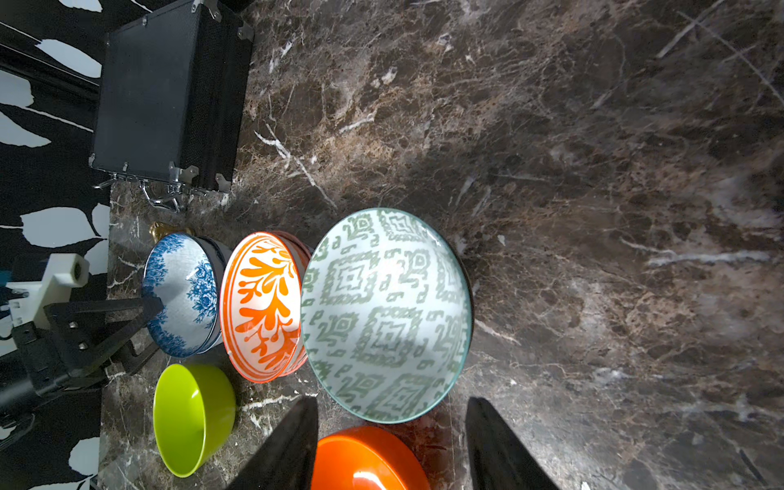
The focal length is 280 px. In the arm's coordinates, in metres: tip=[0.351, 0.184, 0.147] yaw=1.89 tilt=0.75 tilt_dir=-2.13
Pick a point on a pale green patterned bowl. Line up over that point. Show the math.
Pale green patterned bowl: at (388, 312)
Going straight down, the gripper lands at: (448, 362)
Offset right in the image ≈ -0.062 m
Offset up in the image ≈ 0.017 m
Image right, in the arm's axes = (cos(yaw), sin(yaw)) = (cos(1.89), sin(1.89)) = (-0.314, 0.949)
Image up, in the arm's axes = (-sin(yaw), cos(yaw)) = (-0.949, -0.314)
Move = offset right * image right + offset up * image up = -0.062 * (-0.314, 0.949) + 0.017 * (-0.949, -0.314) = (0.003, -0.064) m
New position = tip + move = (0.351, 0.184) + (0.003, -0.064) = (0.354, 0.120) m
Distance to move = sqrt(0.003^2 + (-0.064)^2) = 0.064 m
Already lined up (within 0.02 m)? 0.064 >= 0.02, so no
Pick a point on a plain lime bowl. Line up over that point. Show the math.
Plain lime bowl: at (186, 405)
Going straight down, the gripper lands at: (448, 362)
Offset right in the image ≈ -0.363 m
Offset up in the image ≈ -0.113 m
Image right, in the arm's axes = (cos(yaw), sin(yaw)) = (cos(1.89), sin(1.89)) = (-0.314, 0.949)
Image up, in the arm's axes = (-sin(yaw), cos(yaw)) = (-0.949, -0.314)
Move = offset right * image right + offset up * image up = -0.363 * (-0.314, 0.949) + (-0.113) * (-0.949, -0.314) = (0.221, -0.309) m
New position = tip + move = (0.351, 0.184) + (0.221, -0.309) = (0.572, -0.125) m
Distance to move = sqrt(0.221^2 + (-0.309)^2) = 0.380 m
Already lined up (within 0.02 m)? 0.380 >= 0.02, so no
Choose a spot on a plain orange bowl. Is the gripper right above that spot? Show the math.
Plain orange bowl: at (357, 462)
Going straight down, the gripper lands at: (448, 362)
Offset right in the image ≈ -0.094 m
Offset up in the image ≈ -0.100 m
Image right, in the arm's axes = (cos(yaw), sin(yaw)) = (cos(1.89), sin(1.89)) = (-0.314, 0.949)
Image up, in the arm's axes = (-sin(yaw), cos(yaw)) = (-0.949, -0.314)
Move = offset right * image right + offset up * image up = -0.094 * (-0.314, 0.949) + (-0.100) * (-0.949, -0.314) = (0.124, -0.058) m
New position = tip + move = (0.351, 0.184) + (0.124, -0.058) = (0.475, 0.126) m
Distance to move = sqrt(0.124^2 + (-0.058)^2) = 0.137 m
Lined up (within 0.02 m)? 0.137 >= 0.02, so no
